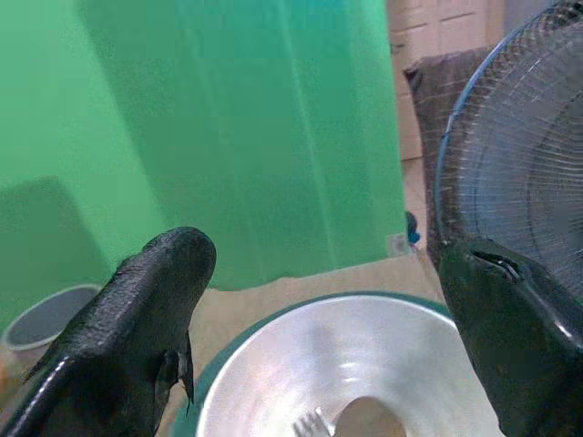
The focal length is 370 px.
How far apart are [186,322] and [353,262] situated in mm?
340

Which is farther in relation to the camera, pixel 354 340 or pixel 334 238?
pixel 334 238

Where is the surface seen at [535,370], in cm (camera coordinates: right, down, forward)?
(4.2, 2.6, 6.4)

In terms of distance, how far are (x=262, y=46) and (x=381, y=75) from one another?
0.351 ft

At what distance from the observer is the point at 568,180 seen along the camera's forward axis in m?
0.393

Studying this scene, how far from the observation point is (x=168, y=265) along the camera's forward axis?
7.5cm

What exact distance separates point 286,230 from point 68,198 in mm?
222

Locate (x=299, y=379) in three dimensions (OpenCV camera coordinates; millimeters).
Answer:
(3, 113, 262)

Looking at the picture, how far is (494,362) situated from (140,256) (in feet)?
0.250

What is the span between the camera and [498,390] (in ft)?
0.243

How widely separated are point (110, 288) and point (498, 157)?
429 millimetres

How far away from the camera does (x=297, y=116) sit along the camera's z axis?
13.46 inches

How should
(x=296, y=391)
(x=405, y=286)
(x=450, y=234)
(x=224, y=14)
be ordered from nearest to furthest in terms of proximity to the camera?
(x=296, y=391)
(x=224, y=14)
(x=405, y=286)
(x=450, y=234)

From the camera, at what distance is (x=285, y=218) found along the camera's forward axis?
1.263 ft

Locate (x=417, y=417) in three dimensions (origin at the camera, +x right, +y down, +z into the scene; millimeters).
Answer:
(73, 117, 219)

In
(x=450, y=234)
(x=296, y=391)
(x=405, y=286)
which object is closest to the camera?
(x=296, y=391)

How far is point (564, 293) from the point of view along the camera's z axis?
0.067m

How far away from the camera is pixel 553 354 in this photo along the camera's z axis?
0.060 meters

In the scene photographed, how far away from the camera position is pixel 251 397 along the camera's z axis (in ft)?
0.795

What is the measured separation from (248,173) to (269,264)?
0.106 metres

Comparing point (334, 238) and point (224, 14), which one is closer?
point (224, 14)

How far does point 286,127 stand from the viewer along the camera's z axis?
0.346 metres
